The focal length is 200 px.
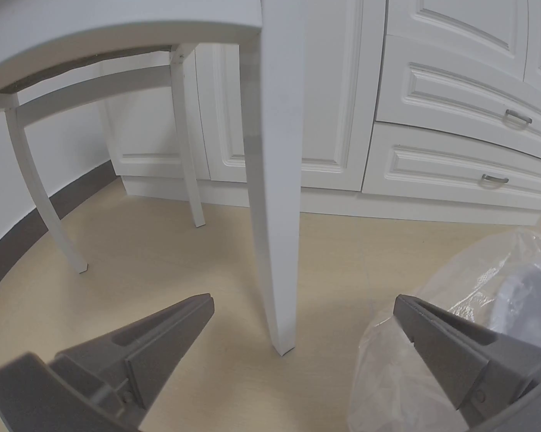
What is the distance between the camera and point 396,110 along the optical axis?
0.33m

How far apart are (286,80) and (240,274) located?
1.209 feet

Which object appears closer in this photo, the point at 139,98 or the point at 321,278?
the point at 321,278

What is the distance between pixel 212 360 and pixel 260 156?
0.30 metres

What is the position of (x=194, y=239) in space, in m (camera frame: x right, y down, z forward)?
(-0.187, 0.058, 0.485)

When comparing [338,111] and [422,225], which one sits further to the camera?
[422,225]

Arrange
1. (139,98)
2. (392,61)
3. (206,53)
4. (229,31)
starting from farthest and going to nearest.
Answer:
(139,98) > (206,53) > (392,61) > (229,31)

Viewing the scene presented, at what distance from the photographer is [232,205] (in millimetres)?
594

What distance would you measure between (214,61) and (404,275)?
0.61 m

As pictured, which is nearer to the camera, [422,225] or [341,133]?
[341,133]

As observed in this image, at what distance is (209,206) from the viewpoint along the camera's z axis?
60.0cm

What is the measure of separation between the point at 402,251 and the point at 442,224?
0.21 metres

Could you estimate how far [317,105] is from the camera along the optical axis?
37.2 centimetres

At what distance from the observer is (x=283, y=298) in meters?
0.17

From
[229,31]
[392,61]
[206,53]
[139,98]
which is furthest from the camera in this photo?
[139,98]

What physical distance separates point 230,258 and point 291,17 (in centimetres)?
42.0

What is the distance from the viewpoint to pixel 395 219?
19.52 inches

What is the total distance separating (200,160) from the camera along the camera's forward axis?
51.5 centimetres

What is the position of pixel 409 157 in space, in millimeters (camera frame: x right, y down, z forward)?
(323, -134, 383)

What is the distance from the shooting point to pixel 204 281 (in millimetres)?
382

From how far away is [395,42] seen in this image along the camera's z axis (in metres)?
0.25

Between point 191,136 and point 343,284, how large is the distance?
49.2 centimetres

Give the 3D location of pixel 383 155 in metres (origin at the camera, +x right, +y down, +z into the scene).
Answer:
(0.257, -0.139, 0.397)
